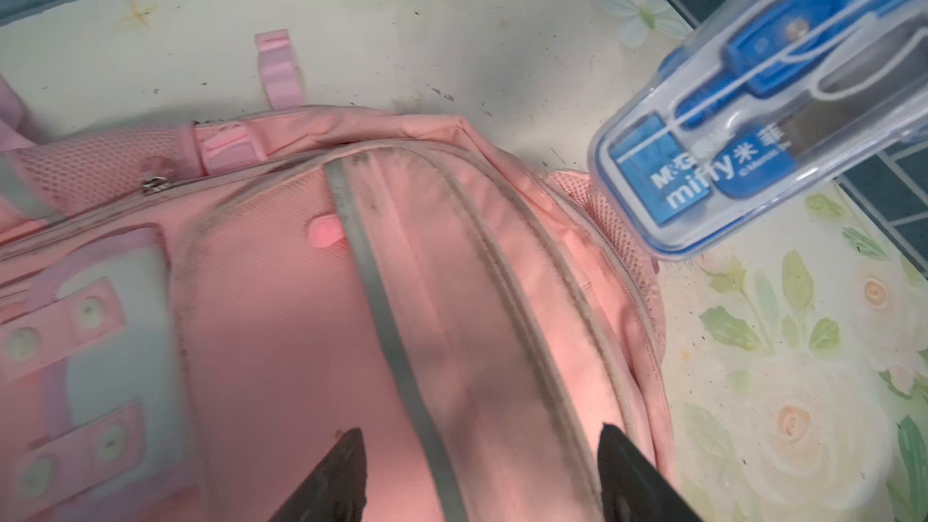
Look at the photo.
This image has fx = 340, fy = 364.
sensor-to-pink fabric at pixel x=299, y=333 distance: 0.158 metres
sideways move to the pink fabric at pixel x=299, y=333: 0.081 metres to the left
